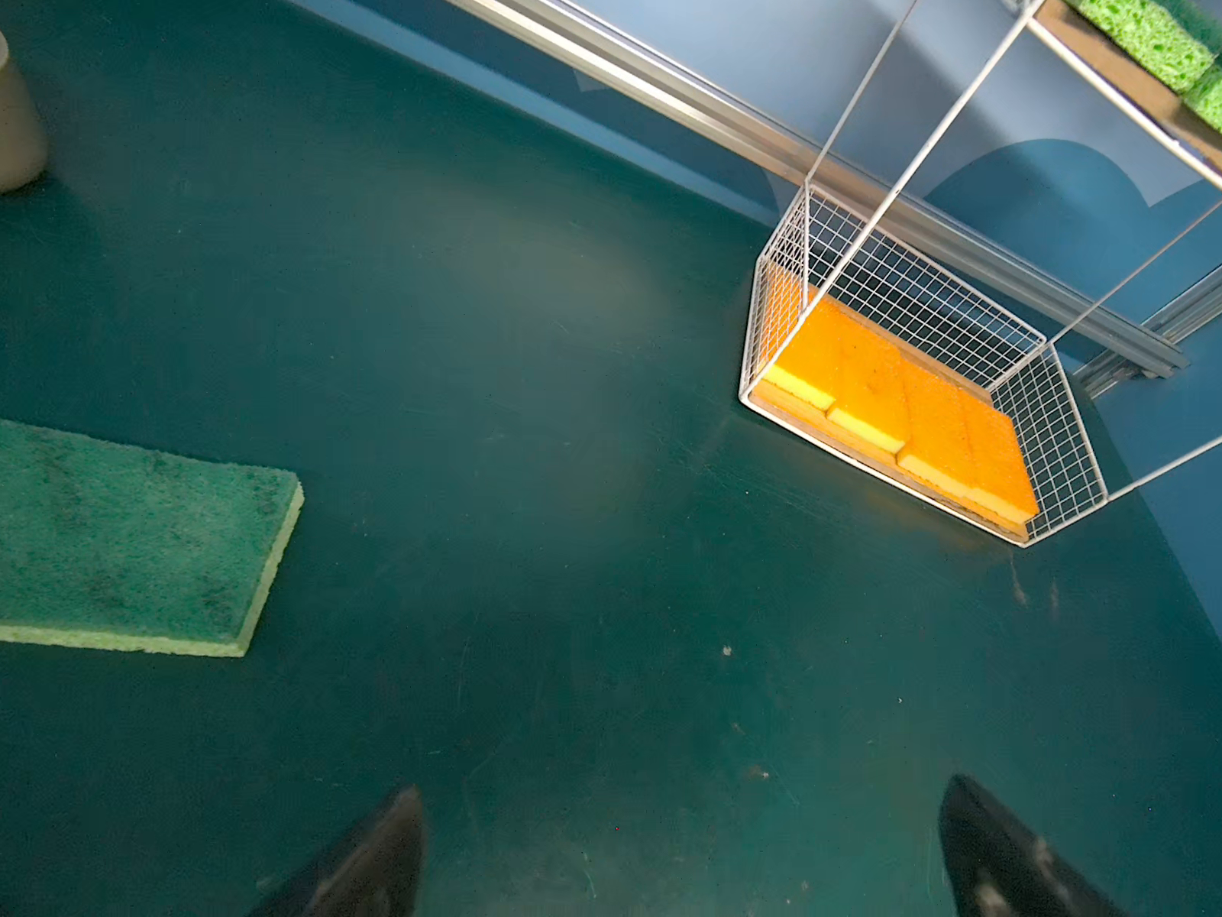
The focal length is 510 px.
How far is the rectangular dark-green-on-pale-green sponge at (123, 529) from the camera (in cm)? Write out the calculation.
True span ≈ 7.4 cm
Edges: (111, 648), (132, 446)
Span in pixels = sqrt((132 - 111)^2 + (648 - 446)^2) = 203 px
Distance from the camera = focal length * true span / span in pixels = 510 * 7.4 / 203 = 18.6 cm
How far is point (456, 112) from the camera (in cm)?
39.7
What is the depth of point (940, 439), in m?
0.417
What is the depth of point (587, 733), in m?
0.233
